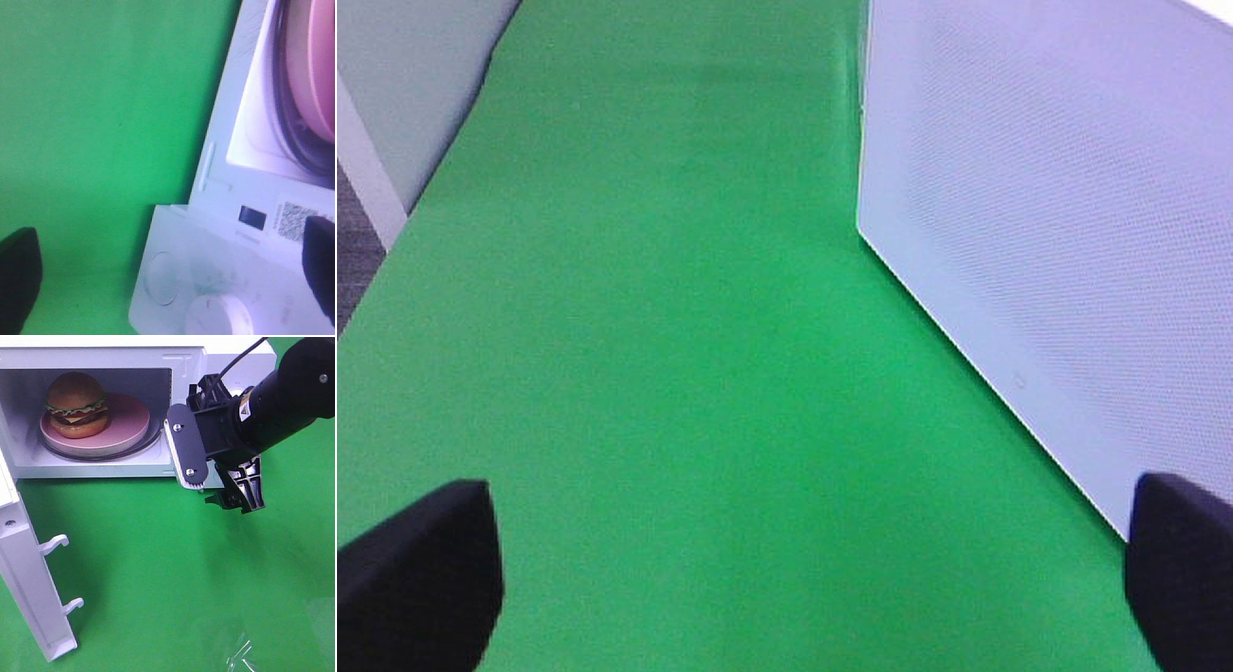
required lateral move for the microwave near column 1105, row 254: right
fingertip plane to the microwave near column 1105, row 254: 21cm
